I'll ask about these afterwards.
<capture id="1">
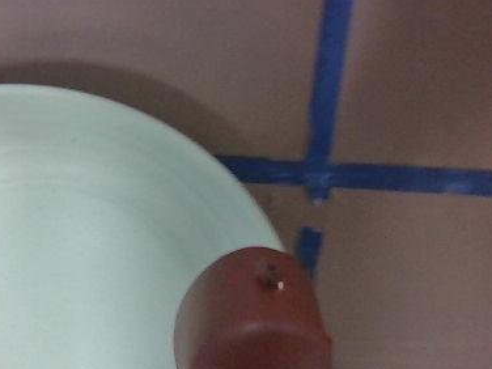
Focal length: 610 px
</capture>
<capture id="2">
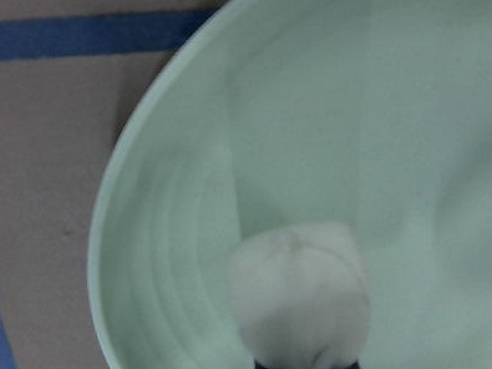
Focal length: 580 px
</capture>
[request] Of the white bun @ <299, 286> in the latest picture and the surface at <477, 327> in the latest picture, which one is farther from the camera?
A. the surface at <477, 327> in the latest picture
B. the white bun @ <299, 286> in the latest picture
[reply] A. the surface at <477, 327> in the latest picture
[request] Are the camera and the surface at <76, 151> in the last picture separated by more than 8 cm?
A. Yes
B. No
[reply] A. Yes
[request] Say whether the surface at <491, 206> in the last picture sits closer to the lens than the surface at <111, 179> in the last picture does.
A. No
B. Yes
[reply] A. No
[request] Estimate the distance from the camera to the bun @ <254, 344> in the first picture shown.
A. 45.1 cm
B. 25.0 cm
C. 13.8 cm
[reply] C. 13.8 cm
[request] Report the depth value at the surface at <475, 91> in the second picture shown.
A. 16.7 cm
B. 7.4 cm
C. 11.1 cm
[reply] A. 16.7 cm
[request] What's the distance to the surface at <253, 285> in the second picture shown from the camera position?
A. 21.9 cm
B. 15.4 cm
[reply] B. 15.4 cm
